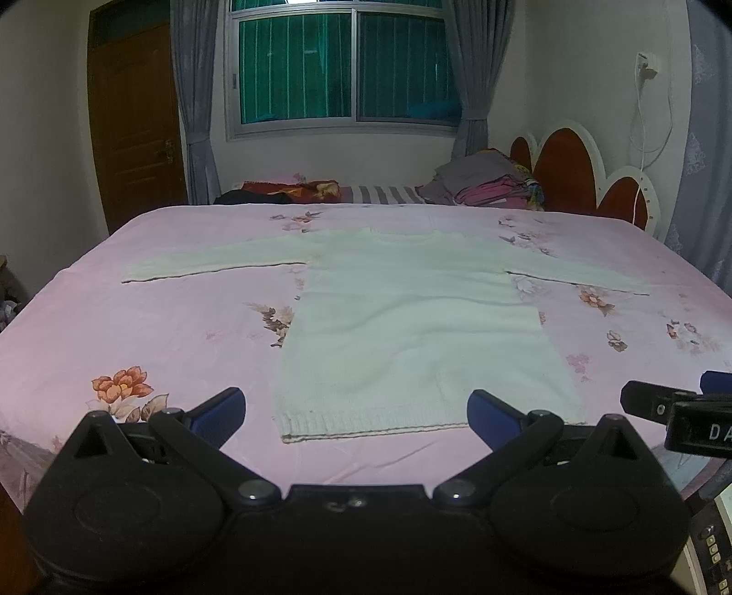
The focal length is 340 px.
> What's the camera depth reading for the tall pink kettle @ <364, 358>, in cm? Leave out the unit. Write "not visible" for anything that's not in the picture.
not visible
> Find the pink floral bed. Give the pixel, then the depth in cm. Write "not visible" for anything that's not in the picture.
<137, 321>, 44.3cm
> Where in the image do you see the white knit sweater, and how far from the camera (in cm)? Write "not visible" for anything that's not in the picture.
<412, 330>, 44.7cm
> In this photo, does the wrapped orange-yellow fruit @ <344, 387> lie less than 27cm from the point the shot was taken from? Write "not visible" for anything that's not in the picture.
not visible
